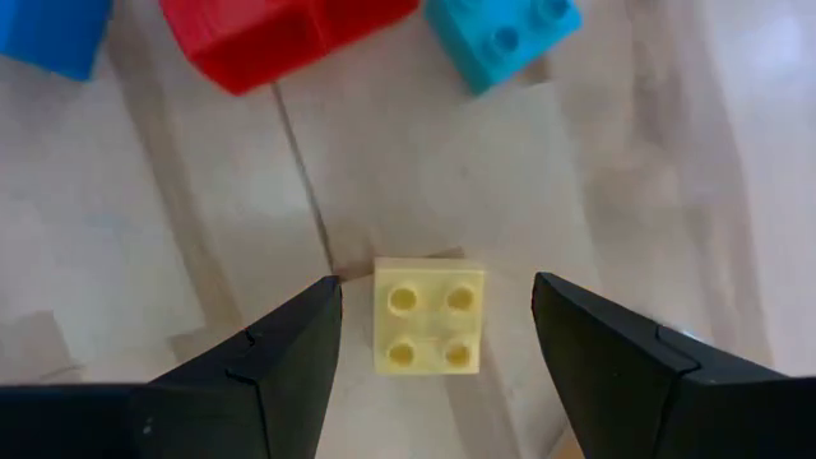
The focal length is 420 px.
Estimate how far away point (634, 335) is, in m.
0.071
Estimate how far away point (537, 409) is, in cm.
15.1
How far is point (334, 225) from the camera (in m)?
0.138
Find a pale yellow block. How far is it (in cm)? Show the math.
Pixel: (430, 314)
Edge pixels: (374, 316), (482, 316)
Apparent span = 482 - 374 = 108 px
Actual span ≈ 3.2 cm
Depth = focal length · actual span / apparent span = 420 · 3.2 / 108 = 12.4 cm
